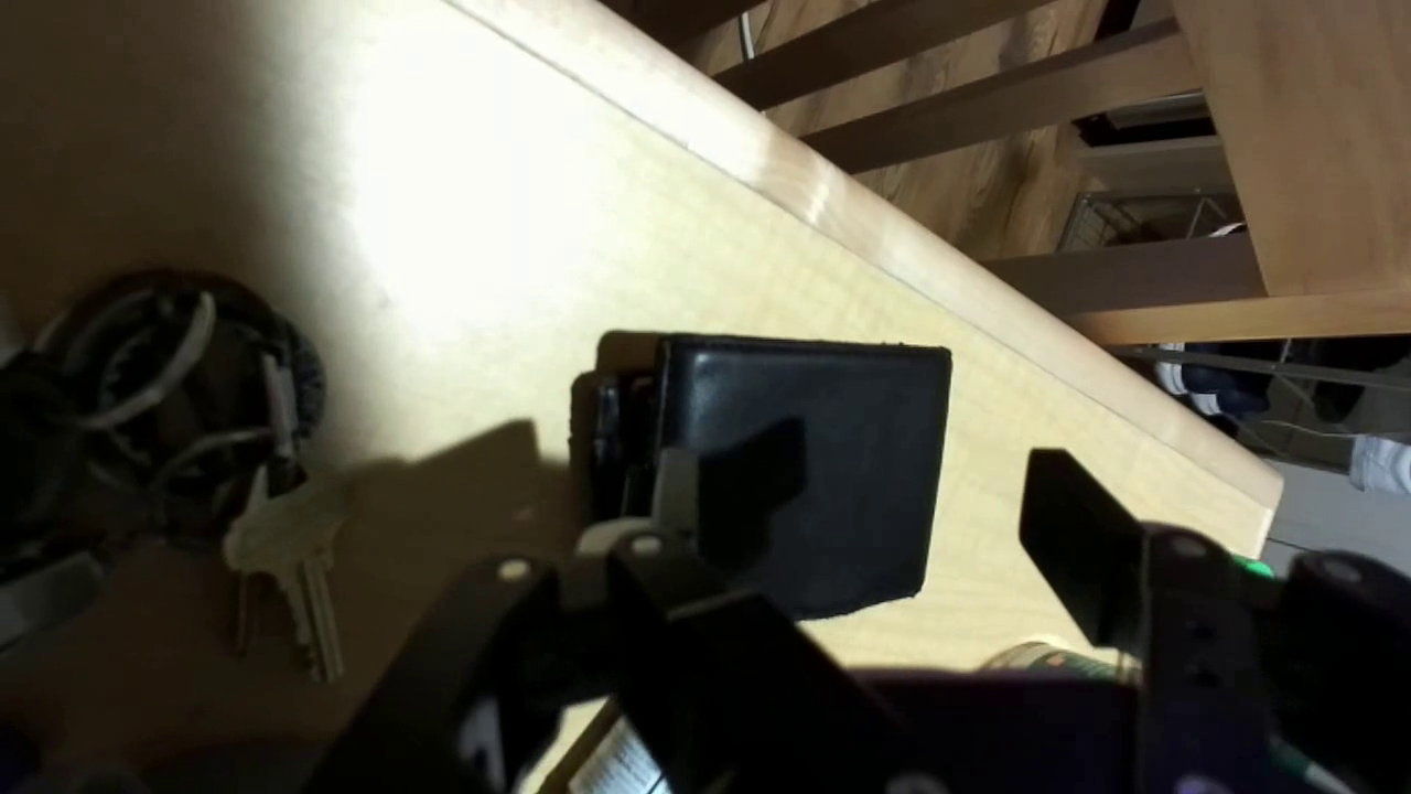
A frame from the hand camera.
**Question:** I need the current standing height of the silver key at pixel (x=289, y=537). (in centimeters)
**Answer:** I'd say 2cm.

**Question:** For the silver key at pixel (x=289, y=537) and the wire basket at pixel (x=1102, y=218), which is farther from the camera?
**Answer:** The wire basket lies farther out.

